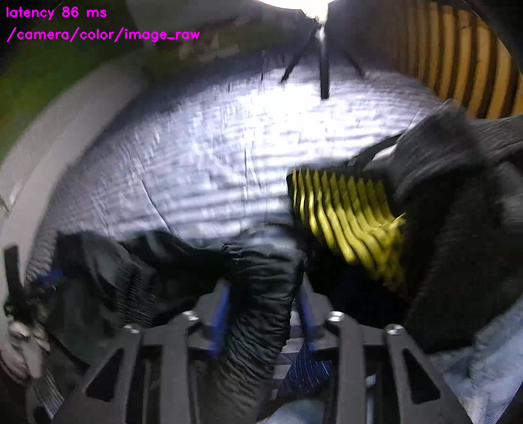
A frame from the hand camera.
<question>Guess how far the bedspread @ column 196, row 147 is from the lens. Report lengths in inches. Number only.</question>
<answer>10.8</answer>
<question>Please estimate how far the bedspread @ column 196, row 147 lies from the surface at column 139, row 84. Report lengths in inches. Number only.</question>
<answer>53.1</answer>
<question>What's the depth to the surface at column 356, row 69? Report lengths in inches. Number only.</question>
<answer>13.5</answer>
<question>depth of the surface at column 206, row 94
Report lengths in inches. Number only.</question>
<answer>16.2</answer>
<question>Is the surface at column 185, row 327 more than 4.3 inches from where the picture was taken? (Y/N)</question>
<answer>N.</answer>
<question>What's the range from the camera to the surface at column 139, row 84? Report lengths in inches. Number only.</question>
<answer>37.3</answer>
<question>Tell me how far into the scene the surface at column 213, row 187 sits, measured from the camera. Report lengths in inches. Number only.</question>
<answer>8.5</answer>
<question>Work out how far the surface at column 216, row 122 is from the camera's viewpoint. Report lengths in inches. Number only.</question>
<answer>11.8</answer>
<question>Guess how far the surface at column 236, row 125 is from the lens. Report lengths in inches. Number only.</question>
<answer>10.9</answer>
